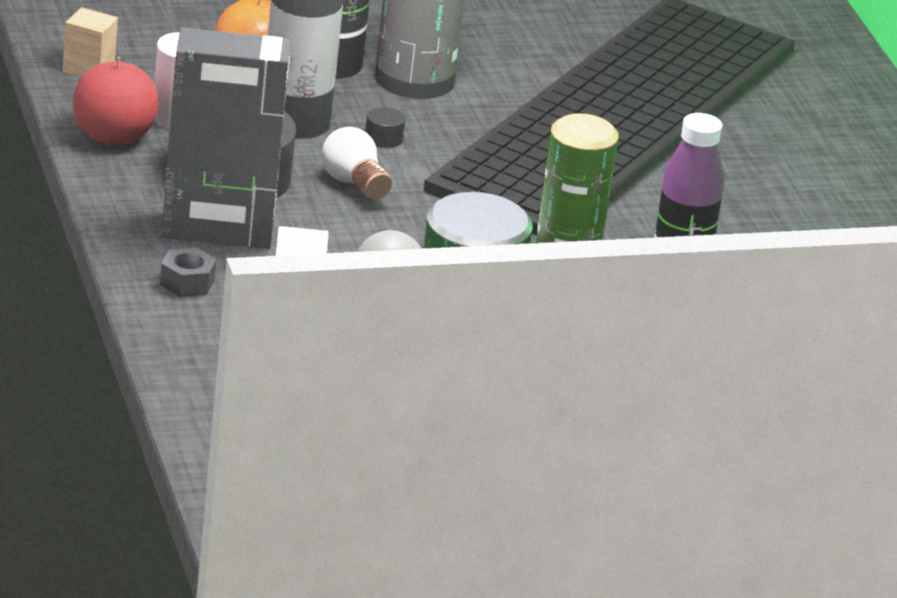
Input: From where the camera sits, does pixel 747,305 lie nearer than the bulb near 355,162?
Output: Yes
Input: Now find how far the box near 225,137 is from pixel 200,338. (Unit: m) Leave out the unit.
Output: 0.17
Input: What's the depth to the keyboard near 625,92 (m)? Leave out the unit.
Output: 3.52
Input: What's the distance from my viewpoint to the box near 225,137 (m)? Leave out the unit.
Output: 3.21
Input: What distance separates the keyboard near 625,92 from the bulb near 355,162 (m)? Leave out the unit.
Output: 0.30
